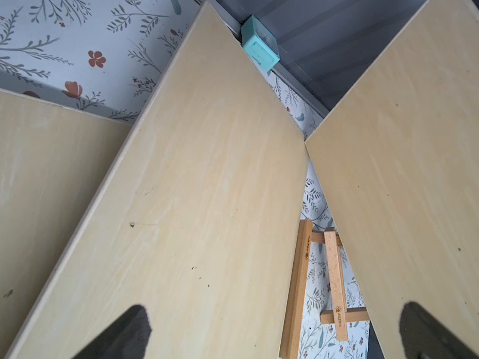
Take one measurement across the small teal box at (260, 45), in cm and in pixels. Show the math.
Real size ≈ 7.6 cm
Edge pixels: (242, 26), (276, 62)
Apparent size = √((276 − 242)² + (62 − 26)²) = 50 px
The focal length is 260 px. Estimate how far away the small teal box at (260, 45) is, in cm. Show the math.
Depth = focal length × real size ÷ apparent size = 260 × 7.6 ÷ 50 = 39.5 cm
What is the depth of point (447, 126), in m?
0.291
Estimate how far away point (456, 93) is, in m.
0.279
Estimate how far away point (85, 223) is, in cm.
18.4
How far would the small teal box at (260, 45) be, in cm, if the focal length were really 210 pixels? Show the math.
Depth = focal length × real size ÷ apparent size = 210 × 7.6 ÷ 50 = 31.9 cm
